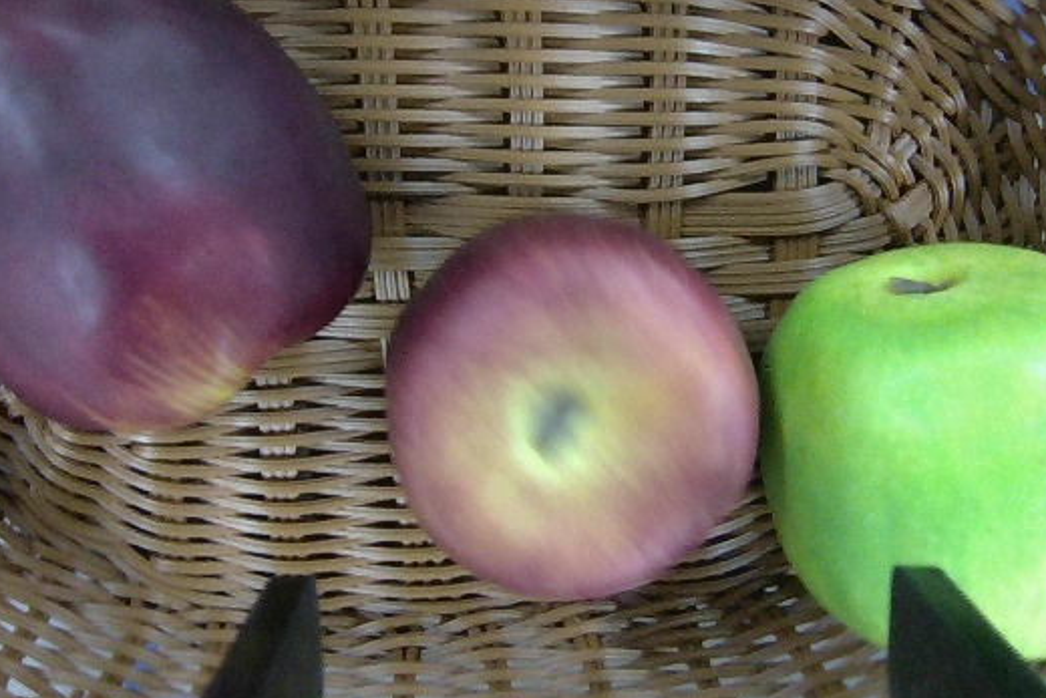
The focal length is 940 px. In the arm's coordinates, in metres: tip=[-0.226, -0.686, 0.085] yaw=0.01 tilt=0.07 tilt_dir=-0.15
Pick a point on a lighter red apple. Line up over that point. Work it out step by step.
Lighter red apple: pixel (570, 409)
Going straight down, the gripper lands at: (589, 563)
Gap right in the picture ≈ -0.004 m
Gap up in the picture ≈ 0.030 m
Picture right, in the arm's axes = (cos(yaw), sin(yaw)) = (cos(0.01), sin(0.01)) = (1.000, 0.010)
Picture up, in the arm's axes = (-sin(yaw), cos(yaw)) = (-0.010, 1.000)
Move = gap right × picture right + gap up × picture up = -0.004 × (1.000, 0.010) + 0.030 × (-0.010, 1.000) = (-0.004, 0.030) m
New position = tip + move = (-0.226, -0.686) + (-0.004, 0.030) = (-0.230, -0.656) m
Length of the move = √((-0.004)² + 0.030²) = 0.030 m
Lined up already (within 0.02 m)? 0.030 ≥ 0.02, so no
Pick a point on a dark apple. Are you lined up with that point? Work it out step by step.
Dark apple: pixel (113, 186)
Going straight down, the gripper lands at: (589, 563)
Gap right in the picture ≈ -0.075 m
Gap up in the picture ≈ 0.072 m
Picture right, in the arm's axes = (cos(yaw), sin(yaw)) = (cos(0.01), sin(0.01)) = (1.000, 0.010)
Picture up, in the arm's axes = (-sin(yaw), cos(yaw)) = (-0.010, 1.000)
Move = gap right × picture right + gap up × picture up = -0.075 × (1.000, 0.010) + 0.072 × (-0.010, 1.000) = (-0.076, 0.071) m
New position = tip + move = (-0.226, -0.686) + (-0.076, 0.071) = (-0.302, -0.615) m
Length of the move = √((-0.076)² + 0.071²) = 0.104 m
Lined up (within 0.02 m)? 0.104 ≥ 0.02, so no
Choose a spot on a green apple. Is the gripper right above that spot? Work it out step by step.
Green apple: pixel (968, 437)
Going straight down, the gripper lands at: (589, 563)
Gap right in the picture ≈ 0.067 m
Gap up in the picture ≈ 0.022 m
Picture right, in the arm's axes = (cos(yaw), sin(yaw)) = (cos(0.01), sin(0.01)) = (1.000, 0.010)
Picture up, in the arm's axes = (-sin(yaw), cos(yaw)) = (-0.010, 1.000)
Move = gap right × picture right + gap up × picture up = 0.067 × (1.000, 0.010) + 0.022 × (-0.010, 1.000) = (0.067, 0.023) m
New position = tip + move = (-0.226, -0.686) + (0.067, 0.023) = (-0.159, -0.663) m
Length of the move = √(0.067² + 0.023²) = 0.071 m
Lined up (within 0.02 m)? 0.071 ≥ 0.02, so no
